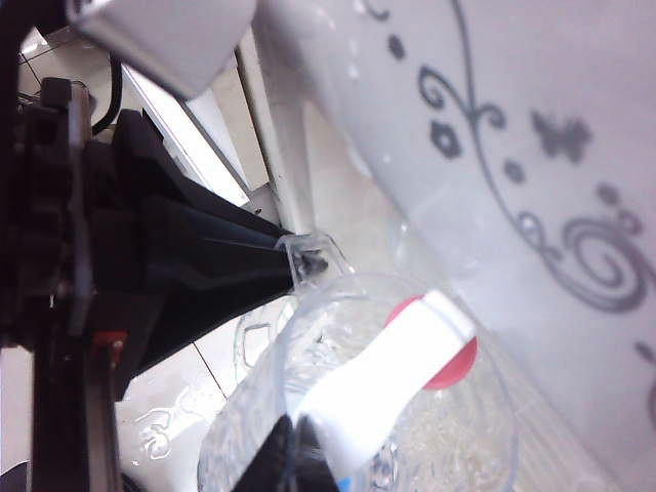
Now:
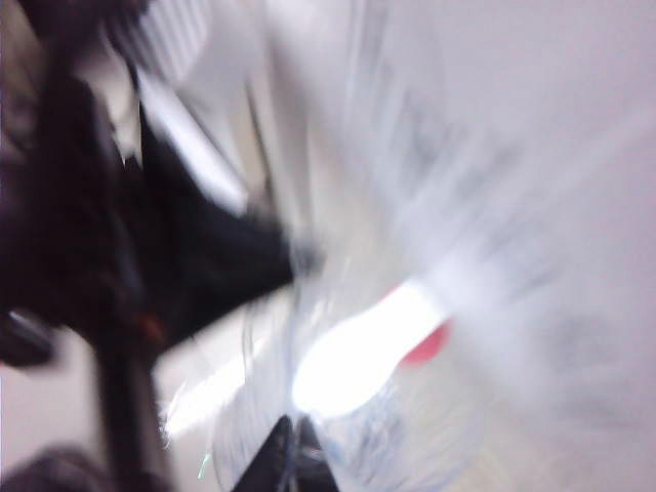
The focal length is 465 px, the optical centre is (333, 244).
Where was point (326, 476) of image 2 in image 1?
on the gripper
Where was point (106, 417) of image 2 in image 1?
on the gripper
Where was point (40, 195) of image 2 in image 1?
out of view
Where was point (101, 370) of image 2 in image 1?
moved
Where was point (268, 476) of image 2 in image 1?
on the gripper
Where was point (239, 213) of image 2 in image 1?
moved
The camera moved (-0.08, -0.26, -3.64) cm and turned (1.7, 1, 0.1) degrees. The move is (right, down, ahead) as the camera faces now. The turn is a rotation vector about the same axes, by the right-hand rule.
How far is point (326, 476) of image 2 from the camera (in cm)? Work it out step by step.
Same point in image 1: it moves with the camera, so can't triangulate
Estimated depth ~ 7.8 cm
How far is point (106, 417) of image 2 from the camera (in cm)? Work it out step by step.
Same point in image 1: it moves with the camera, so can't triangulate
Estimated depth ~ 13.8 cm
